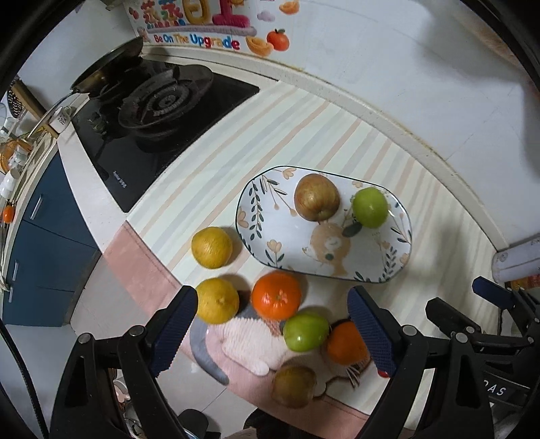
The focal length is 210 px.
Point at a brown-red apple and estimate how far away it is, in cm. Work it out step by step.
Pixel: (316, 197)
Edges: (297, 183), (334, 214)
Span in pixels = sqrt((334 - 297)^2 + (214 - 183)^2) = 48 px
Real span: about 6.4 cm
Distance = focal length * real span / span in pixels = 210 * 6.4 / 48 = 28.0 cm
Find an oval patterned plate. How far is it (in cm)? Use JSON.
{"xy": [270, 233], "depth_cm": 30.5}
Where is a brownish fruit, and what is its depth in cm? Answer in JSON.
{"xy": [294, 384], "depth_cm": 20.2}
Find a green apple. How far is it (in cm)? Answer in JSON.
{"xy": [370, 207], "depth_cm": 26.6}
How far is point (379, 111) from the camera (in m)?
0.339
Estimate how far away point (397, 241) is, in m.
0.293
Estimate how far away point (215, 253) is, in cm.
25.7
